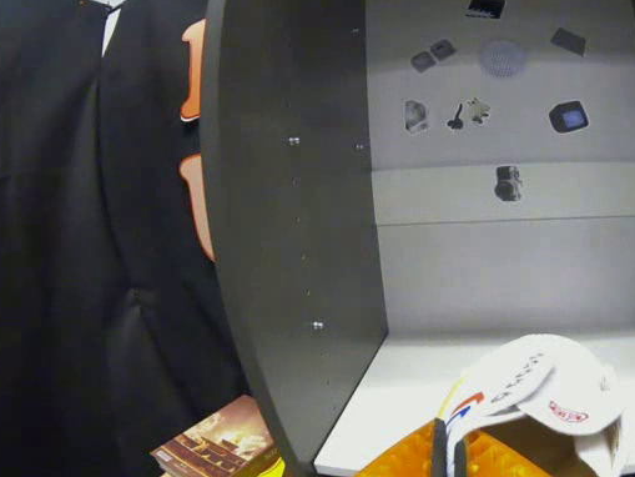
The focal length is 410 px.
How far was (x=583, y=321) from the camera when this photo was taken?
421mm

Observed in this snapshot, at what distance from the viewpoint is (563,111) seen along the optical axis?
1.298 ft

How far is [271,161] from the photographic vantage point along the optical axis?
0.293 metres

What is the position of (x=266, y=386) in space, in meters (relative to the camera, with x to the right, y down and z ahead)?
(-0.041, 0.114, 0.266)

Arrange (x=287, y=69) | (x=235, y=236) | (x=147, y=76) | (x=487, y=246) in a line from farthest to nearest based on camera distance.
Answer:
(x=147, y=76)
(x=487, y=246)
(x=287, y=69)
(x=235, y=236)

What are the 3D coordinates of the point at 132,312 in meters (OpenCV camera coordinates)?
(-0.499, 0.205, 0.982)

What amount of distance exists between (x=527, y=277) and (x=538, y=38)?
1.149ft

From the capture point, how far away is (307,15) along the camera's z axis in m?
0.327

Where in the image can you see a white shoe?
(559, 396)

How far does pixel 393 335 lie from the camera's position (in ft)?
1.679

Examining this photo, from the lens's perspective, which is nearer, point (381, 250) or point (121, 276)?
point (381, 250)

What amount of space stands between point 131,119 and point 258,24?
848 mm

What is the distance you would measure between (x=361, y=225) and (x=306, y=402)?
0.771 feet

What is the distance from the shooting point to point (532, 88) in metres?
0.408

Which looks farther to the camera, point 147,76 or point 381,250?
point 147,76

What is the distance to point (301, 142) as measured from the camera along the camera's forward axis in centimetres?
33.4

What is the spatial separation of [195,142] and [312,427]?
75.8 centimetres

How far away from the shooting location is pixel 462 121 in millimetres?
449
